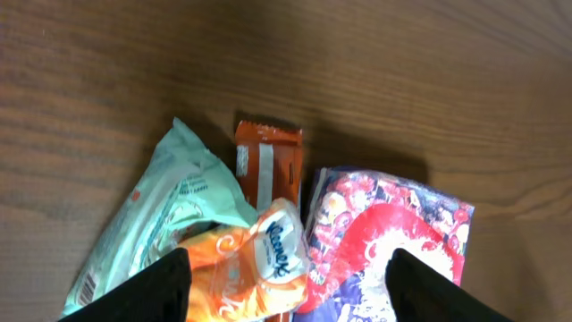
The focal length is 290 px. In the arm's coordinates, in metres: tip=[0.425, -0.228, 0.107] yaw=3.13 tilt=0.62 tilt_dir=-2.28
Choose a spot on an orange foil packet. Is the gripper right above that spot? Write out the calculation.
Orange foil packet: at (269, 144)
Going straight down, the gripper lands at: (237, 226)
Error right in the image ≈ 0.029 m
Error up in the image ≈ 0.045 m
Image right, in the arm's axes = (cos(yaw), sin(yaw)) = (cos(3.13), sin(3.13)) = (-1.000, 0.012)
Image up, in the arm's axes = (-sin(yaw), cos(yaw)) = (-0.012, -1.000)
Move = error right * image right + error up * image up = 0.029 * (-1.000, 0.012) + 0.045 * (-0.012, -1.000) = (-0.030, -0.045) m
Goal = tip + move = (0.425, -0.228) + (-0.030, -0.045) = (0.395, -0.273) m
Distance to move = sqrt((-0.030)^2 + (-0.045)^2) = 0.054 m
Lined up (within 0.02 m)? 0.054 >= 0.02, so no
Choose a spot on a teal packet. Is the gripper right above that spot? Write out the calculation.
Teal packet: at (185, 198)
Going straight down, the gripper lands at: (237, 226)
Error right in the image ≈ -0.025 m
Error up in the image ≈ 0.015 m
Image right, in the arm's axes = (cos(yaw), sin(yaw)) = (cos(3.13), sin(3.13)) = (-1.000, 0.012)
Image up, in the arm's axes = (-sin(yaw), cos(yaw)) = (-0.012, -1.000)
Move = error right * image right + error up * image up = -0.025 * (-1.000, 0.012) + 0.015 * (-0.012, -1.000) = (0.025, -0.015) m
Goal = tip + move = (0.425, -0.228) + (0.025, -0.015) = (0.450, -0.243) m
Distance to move = sqrt(0.025^2 + (-0.015)^2) = 0.029 m
Lined up (within 0.02 m)? 0.029 >= 0.02, so no
